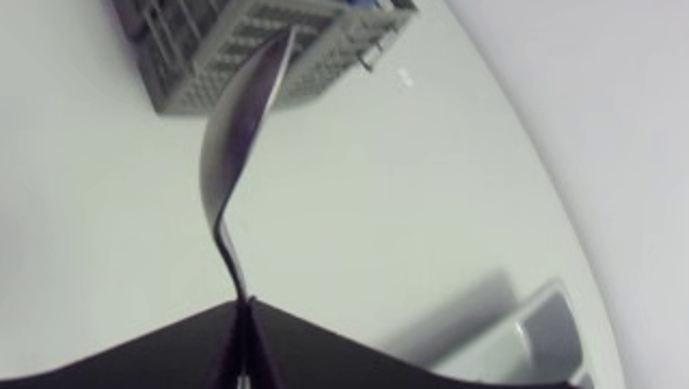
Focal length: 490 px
Prompt: the spot at pixel <333, 275> vs the spot at pixel <610, 353>, which is further away
Tell me briefly.
Response: Probably the spot at pixel <610, 353>.

Prompt: Could you figure out which of the spot at pixel <491, 96> and the spot at pixel <592, 349> is farther away? Tell me briefly.
Response: It would be the spot at pixel <491, 96>.

Prompt: Need the farther of the spot at pixel <348, 63> and the spot at pixel <651, 202> from the camera. Tell me briefly.
Response: It would be the spot at pixel <651, 202>.

Prompt: Can you tell how far the spot at pixel <597, 176> is from the camera? A rough figure will do. Tell me briefly.
Response: I'd estimate 0.66 m.

Prompt: What is the direct line distance between the spot at pixel <651, 202> and the spot at pixel <491, 96>? A rough figure will do. Tell me briefly.
Response: Somewhere around 0.28 m.

Prompt: Length of the straight line joining the spot at pixel <592, 349> and the spot at pixel <597, 176>? A rough figure will do. Tell me briefly.
Response: I get 0.25 m.

Prompt: How far is the spot at pixel <348, 63> away from the spot at pixel <610, 353>? A rough figure will do. Tell me briefly.
Response: About 0.56 m.

